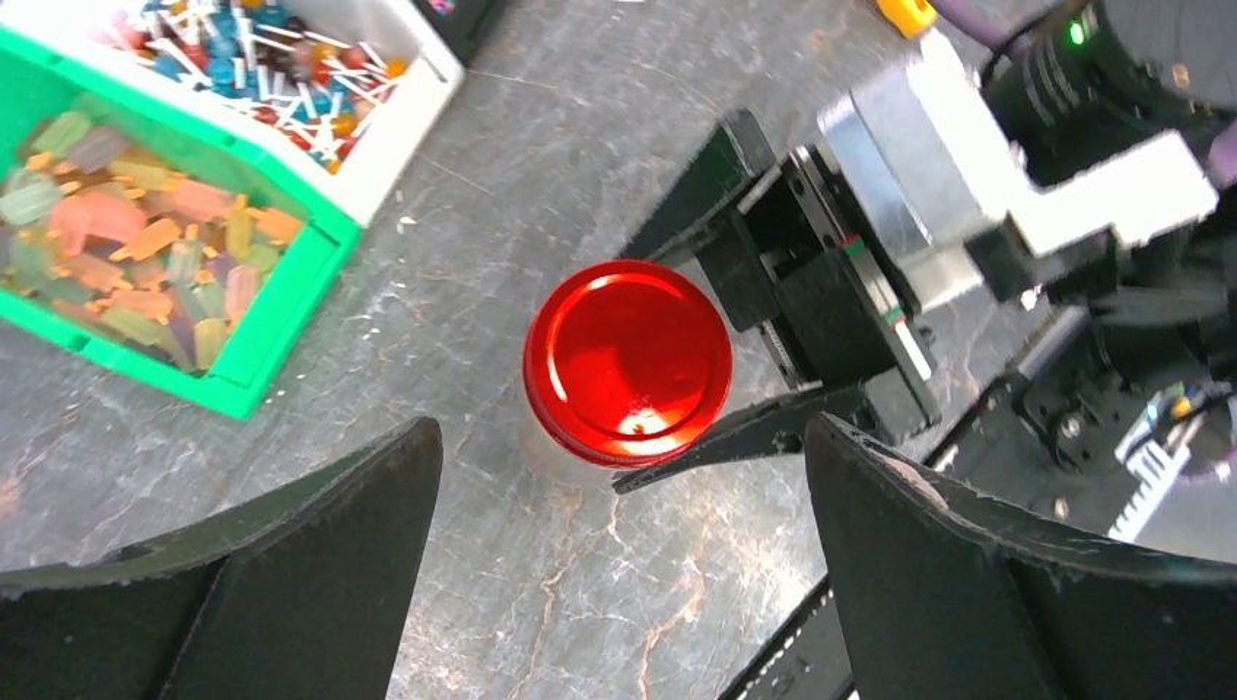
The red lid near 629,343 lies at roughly 19cm from the camera.
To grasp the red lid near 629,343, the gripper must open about 6cm.
